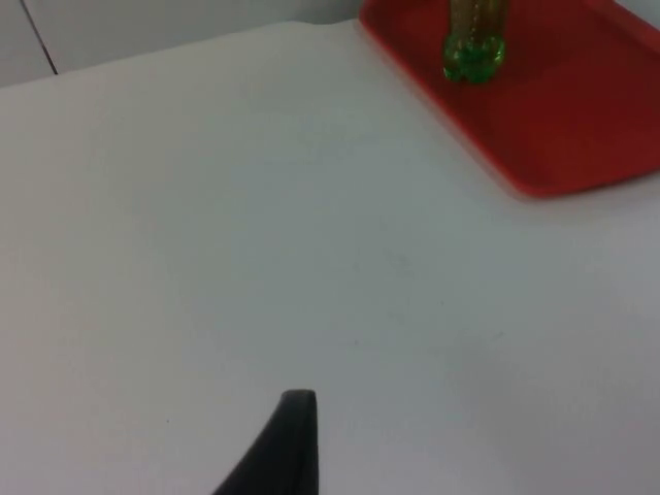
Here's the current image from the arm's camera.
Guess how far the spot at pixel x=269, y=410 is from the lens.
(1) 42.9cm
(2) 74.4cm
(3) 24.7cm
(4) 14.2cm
1
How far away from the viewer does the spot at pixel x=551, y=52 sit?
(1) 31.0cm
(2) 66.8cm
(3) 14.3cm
2
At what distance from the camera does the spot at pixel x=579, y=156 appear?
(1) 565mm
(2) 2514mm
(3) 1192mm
1
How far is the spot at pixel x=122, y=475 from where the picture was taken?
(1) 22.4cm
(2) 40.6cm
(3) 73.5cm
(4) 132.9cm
2
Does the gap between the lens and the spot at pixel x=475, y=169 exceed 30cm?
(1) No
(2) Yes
2
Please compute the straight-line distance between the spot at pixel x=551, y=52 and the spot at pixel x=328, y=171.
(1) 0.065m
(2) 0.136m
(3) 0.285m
3
